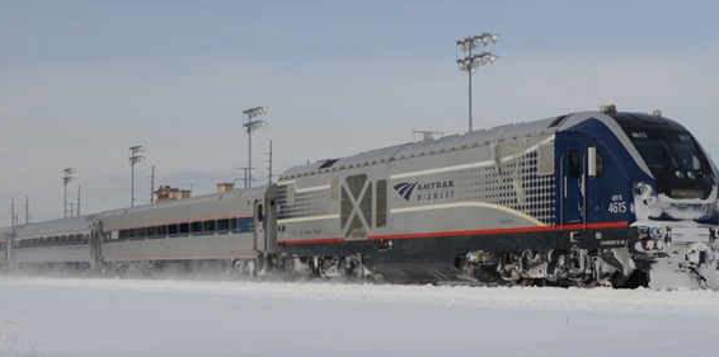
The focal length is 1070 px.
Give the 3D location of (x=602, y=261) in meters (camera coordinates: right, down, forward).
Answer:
(5.15, 1.75, 22.46)

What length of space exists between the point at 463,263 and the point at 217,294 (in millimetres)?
6083

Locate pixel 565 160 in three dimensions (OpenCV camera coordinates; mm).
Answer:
(4524, -386, 23273)

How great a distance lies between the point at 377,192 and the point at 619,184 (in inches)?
391

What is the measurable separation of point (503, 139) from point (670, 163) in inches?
183

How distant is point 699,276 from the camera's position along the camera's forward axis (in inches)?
845

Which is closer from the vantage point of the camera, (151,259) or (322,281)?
(322,281)

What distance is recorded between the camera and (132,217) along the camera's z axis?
50.6 m

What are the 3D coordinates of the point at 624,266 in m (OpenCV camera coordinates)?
(5.42, 1.80, 21.68)

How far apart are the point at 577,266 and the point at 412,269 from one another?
21.9 ft

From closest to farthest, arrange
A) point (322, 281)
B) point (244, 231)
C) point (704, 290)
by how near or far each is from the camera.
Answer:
point (704, 290) < point (322, 281) < point (244, 231)

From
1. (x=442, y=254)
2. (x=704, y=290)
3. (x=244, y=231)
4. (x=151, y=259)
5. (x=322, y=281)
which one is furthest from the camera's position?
(x=151, y=259)

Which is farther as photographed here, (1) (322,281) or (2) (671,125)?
(1) (322,281)

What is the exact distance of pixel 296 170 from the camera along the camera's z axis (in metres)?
36.0

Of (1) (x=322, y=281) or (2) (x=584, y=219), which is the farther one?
(1) (x=322, y=281)

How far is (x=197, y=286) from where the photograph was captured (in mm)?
30964

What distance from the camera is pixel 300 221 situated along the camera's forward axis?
34949 mm

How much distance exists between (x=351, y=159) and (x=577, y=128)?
11106 mm

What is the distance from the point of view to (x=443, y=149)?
28028 millimetres

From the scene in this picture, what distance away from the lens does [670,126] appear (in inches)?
909

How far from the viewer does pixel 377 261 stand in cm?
3017

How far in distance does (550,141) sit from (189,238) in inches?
930

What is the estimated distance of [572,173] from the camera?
23.1 metres
